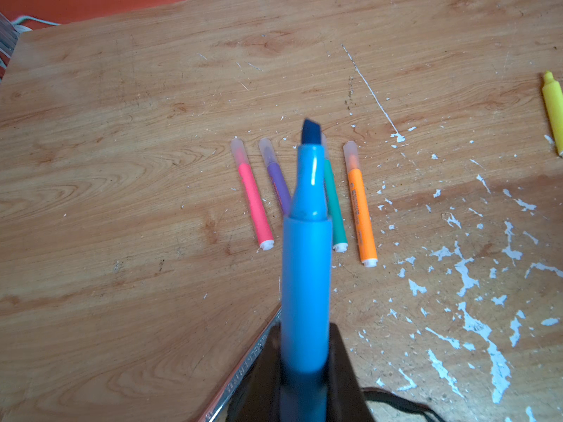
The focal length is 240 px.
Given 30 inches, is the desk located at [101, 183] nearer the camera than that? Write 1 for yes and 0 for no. 1
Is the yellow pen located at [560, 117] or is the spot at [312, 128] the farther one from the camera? The yellow pen located at [560, 117]
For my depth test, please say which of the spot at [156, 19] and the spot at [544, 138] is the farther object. The spot at [156, 19]
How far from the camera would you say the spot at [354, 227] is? 9.7 inches
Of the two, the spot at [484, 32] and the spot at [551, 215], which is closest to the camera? The spot at [551, 215]
